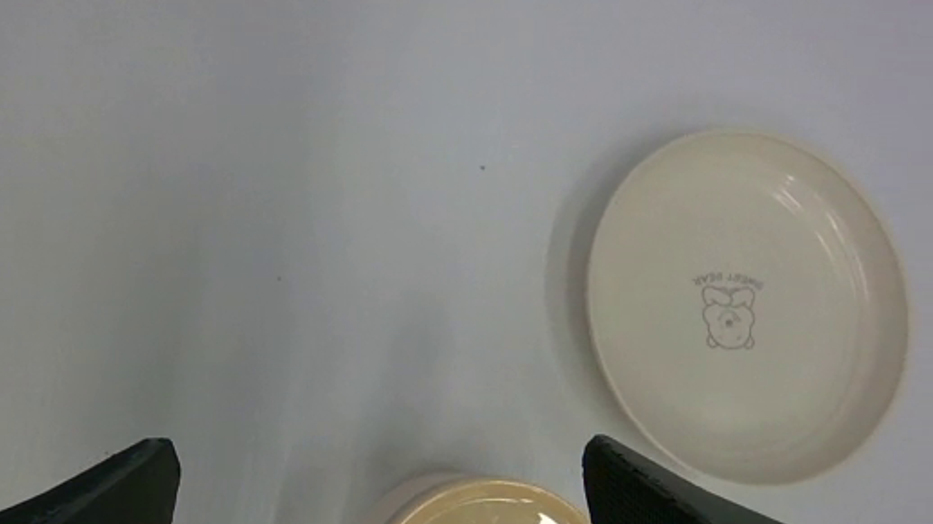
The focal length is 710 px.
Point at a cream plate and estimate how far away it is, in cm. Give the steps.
Position in the image: (750, 310)
Endpoints: (747, 134), (747, 481)
Apparent span = 481 - 134 = 347 px
Physical span ≈ 19.5 cm
Distance = focal length × physical span / apparent span = 710 × 19.5 / 347 = 39.9 cm
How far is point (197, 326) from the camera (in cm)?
34.9
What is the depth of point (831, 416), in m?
0.397
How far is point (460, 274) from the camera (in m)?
0.375
